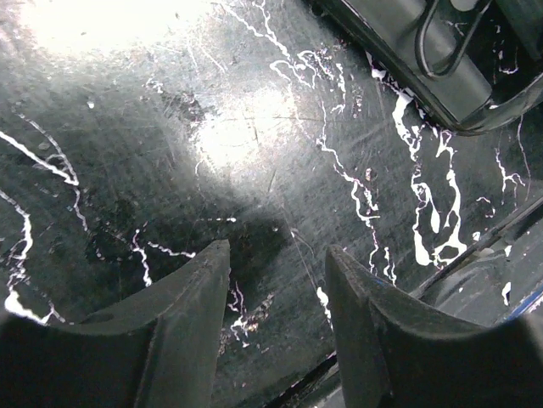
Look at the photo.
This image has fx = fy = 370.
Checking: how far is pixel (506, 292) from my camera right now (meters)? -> 0.265m.
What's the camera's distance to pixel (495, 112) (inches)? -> Around 6.7in.
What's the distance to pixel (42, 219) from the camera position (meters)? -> It's about 0.124m away.
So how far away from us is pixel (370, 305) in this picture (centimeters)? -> 8.3cm.
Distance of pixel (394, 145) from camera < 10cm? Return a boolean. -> False
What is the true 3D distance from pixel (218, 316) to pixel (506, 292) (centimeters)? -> That's roughly 23.7cm.
